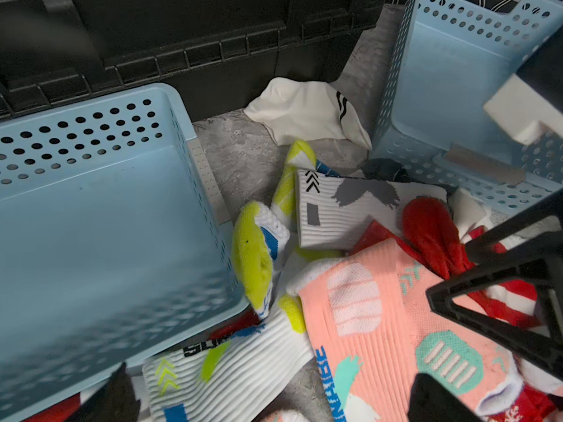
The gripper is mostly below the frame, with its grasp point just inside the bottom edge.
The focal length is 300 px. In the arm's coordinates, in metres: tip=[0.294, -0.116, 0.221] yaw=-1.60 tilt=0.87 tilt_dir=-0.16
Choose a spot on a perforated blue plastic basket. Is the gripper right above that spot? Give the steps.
Perforated blue plastic basket: pixel (35, 245)
Where the gripper would land: (244, 369)
Error right in the picture ≈ -0.206 m
Error up in the picture ≈ 0.104 m
Picture right, in the arm's axes = (cos(yaw), sin(yaw)) = (cos(-1.60), sin(-1.60)) = (-0.029, -1.000)
Picture up, in the arm's axes = (-sin(yaw), cos(yaw)) = (1.000, -0.029)
Move = error right * picture right + error up * picture up = -0.206 * (-0.029, -1.000) + 0.104 * (1.000, -0.029) = (0.110, 0.203) m
Target = tip + move = (0.294, -0.116) + (0.110, 0.203) = (0.404, 0.087) m
Distance to move = sqrt(0.110^2 + 0.203^2) = 0.231 m
Lined up (within 0.02 m)? 0.231 >= 0.02, so no
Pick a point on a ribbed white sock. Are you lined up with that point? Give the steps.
Ribbed white sock: pixel (222, 387)
Where the gripper would land: (244, 369)
Error right in the picture ≈ -0.016 m
Error up in the picture ≈ -0.011 m
Picture right, in the arm's axes = (cos(yaw), sin(yaw)) = (cos(-1.60), sin(-1.60)) = (-0.029, -1.000)
Picture up, in the arm's axes = (-sin(yaw), cos(yaw)) = (1.000, -0.029)
Move = error right * picture right + error up * picture up = -0.016 * (-0.029, -1.000) + (-0.011) * (1.000, -0.029) = (-0.011, 0.016) m
Target = tip + move = (0.294, -0.116) + (-0.011, 0.016) = (0.283, -0.100) m
Distance to move = sqrt((-0.011)^2 + 0.016^2) = 0.019 m
Lined up (within 0.02 m)? 0.019 < 0.02, so yes
